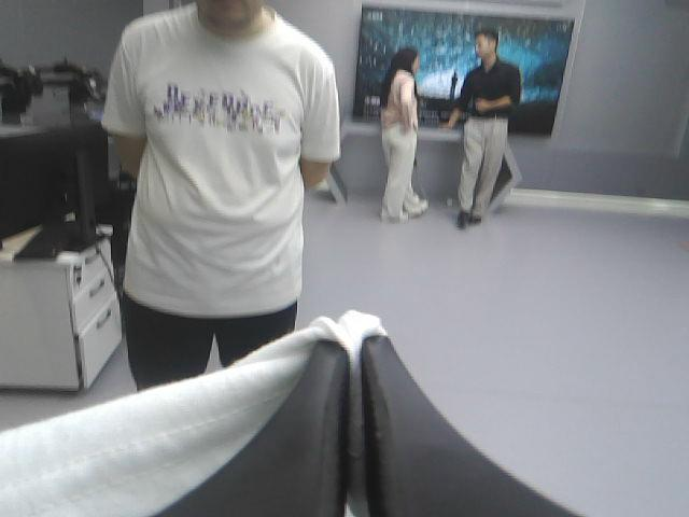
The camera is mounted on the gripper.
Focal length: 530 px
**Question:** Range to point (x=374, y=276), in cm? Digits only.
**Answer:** 348.3

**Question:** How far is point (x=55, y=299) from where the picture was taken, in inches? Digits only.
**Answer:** 74.3

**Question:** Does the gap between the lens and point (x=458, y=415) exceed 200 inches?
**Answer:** Nope.

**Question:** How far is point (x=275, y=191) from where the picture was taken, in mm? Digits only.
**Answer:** 1154

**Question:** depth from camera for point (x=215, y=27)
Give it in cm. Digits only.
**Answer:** 101.8

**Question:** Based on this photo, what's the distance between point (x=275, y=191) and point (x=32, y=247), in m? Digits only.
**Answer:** 1.208

